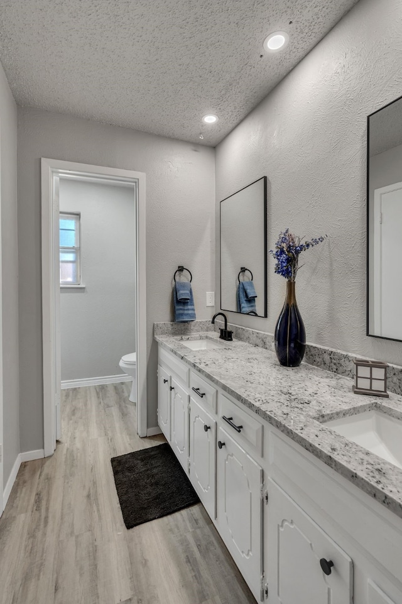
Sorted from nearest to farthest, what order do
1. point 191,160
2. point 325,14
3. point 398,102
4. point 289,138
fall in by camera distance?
point 398,102 → point 325,14 → point 289,138 → point 191,160

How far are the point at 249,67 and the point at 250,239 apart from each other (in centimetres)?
103

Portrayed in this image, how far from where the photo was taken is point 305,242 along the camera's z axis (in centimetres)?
166

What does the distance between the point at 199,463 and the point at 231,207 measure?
74.3 inches

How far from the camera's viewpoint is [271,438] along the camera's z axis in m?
1.01

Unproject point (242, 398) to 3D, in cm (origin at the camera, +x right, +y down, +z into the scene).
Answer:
(16, 37, 114)

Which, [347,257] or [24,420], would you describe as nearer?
[347,257]

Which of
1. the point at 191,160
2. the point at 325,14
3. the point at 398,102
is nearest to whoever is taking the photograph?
the point at 398,102

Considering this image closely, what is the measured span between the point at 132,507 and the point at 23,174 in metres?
2.31

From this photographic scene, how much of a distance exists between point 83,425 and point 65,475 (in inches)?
28.4

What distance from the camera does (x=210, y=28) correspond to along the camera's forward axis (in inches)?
58.4

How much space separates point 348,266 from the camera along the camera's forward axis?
142cm

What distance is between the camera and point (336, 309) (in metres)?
1.48

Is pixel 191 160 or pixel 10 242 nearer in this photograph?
pixel 10 242

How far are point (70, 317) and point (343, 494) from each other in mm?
3517

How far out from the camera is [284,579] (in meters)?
0.94

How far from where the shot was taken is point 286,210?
183 cm

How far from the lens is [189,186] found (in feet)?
8.71

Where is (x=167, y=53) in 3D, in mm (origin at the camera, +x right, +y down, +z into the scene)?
(-186, -1376, 1644)

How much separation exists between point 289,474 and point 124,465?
1571 mm

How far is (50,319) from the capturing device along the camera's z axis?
222cm

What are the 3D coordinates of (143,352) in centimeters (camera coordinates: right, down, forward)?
(-49, 43, 252)
